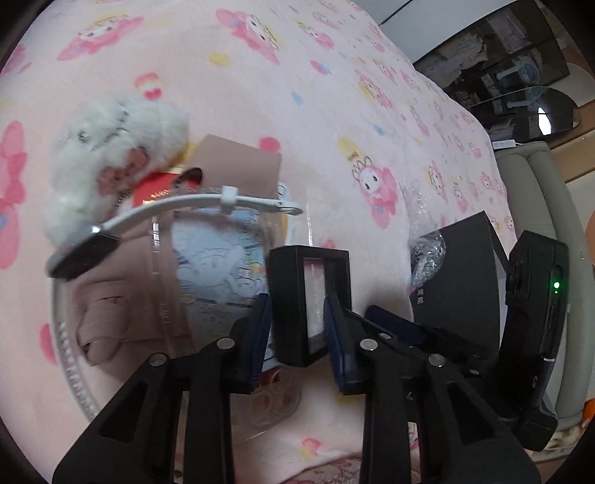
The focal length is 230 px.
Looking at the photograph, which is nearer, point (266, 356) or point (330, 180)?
point (266, 356)

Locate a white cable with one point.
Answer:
[180, 201]

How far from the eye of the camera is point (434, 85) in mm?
700

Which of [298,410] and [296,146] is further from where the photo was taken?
[296,146]

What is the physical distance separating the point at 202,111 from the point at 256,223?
9.1 cm

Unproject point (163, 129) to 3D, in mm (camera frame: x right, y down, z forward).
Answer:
(-71, -61, 96)

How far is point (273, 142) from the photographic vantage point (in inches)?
6.34

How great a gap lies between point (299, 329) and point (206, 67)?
19.6cm

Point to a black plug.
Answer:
(82, 253)

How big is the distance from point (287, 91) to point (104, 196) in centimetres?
17.8

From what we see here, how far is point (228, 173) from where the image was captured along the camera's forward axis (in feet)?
0.401

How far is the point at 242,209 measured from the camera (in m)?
0.120

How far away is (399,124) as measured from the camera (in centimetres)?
31.8

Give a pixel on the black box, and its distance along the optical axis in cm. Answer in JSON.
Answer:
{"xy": [461, 283], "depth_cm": 19.4}

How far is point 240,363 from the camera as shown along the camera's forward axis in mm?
72

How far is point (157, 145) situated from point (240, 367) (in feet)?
0.375

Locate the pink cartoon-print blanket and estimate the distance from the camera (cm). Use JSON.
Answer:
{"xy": [316, 93], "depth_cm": 21.3}

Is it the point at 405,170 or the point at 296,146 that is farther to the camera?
the point at 405,170

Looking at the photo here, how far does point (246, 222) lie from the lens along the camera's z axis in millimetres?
122

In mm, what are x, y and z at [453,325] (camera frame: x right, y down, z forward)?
(164, 87, 184)

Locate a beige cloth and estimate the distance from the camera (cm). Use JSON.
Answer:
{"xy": [123, 298], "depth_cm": 8.4}

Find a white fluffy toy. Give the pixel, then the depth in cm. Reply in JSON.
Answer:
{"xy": [112, 156], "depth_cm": 7.6}

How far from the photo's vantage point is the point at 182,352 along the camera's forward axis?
95mm
